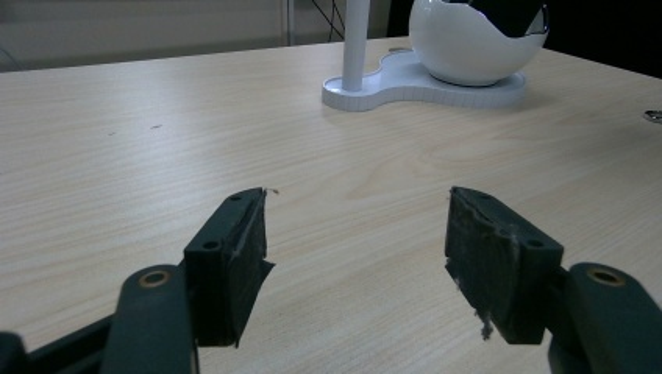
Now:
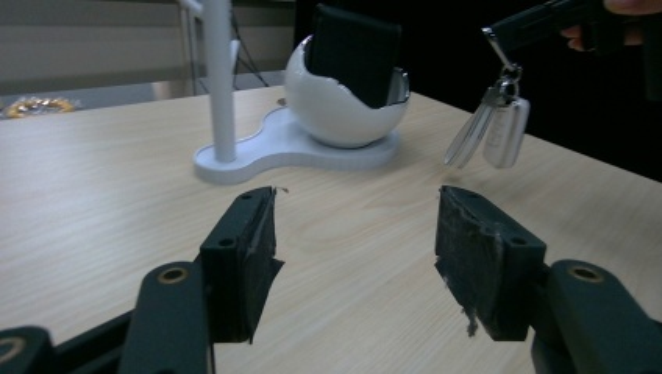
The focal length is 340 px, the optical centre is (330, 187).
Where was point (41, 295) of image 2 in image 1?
[216, 175]
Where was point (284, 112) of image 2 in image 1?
[400, 56]
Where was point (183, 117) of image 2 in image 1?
[303, 60]
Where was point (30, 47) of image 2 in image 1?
[158, 19]
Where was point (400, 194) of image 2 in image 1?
[531, 130]
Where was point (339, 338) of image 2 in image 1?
hidden
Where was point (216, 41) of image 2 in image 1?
out of view
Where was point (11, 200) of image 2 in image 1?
[180, 111]
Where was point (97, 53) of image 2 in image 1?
[209, 24]
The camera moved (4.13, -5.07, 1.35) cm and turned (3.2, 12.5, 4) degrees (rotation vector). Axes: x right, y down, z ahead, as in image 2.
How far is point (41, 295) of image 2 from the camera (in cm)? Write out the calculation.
Same point in image 1: (216, 175)
Lens distortion: small
With the camera's turn undone = (216, 175) rotated by (-3.2, -12.5, -4) degrees = (125, 205)
Parallax in y = 205 - 295 = -90 px
Pixels from centre = 205 - 187 = 18 px
Depth = (focal length * move down - pixels from centre * move ahead) / parallax = (340 * (-5.07) - 18 * 1.35) / (-90) = (-1723.8 - 24.3) / (-90) = -1748.1 / (-90) = 19.4 cm
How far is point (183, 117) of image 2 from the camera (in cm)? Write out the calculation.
Same point in image 1: (303, 60)
Lens distortion: small
With the camera's turn undone = (303, 60) rotated by (-3.2, -12.5, -4) degrees = (219, 81)
Parallax in x = 219 - 183 = 36 px
Pixels from centre = 219 - 330 = -111 px
Depth = (focal length * move right - pixels from centre * move ahead) / parallax = (340 * 4.13 - (-111) * 1.35) / 36 = (1404.2 - (-149.85)) / 36 = 1554.05 / 36 = 43.2 cm
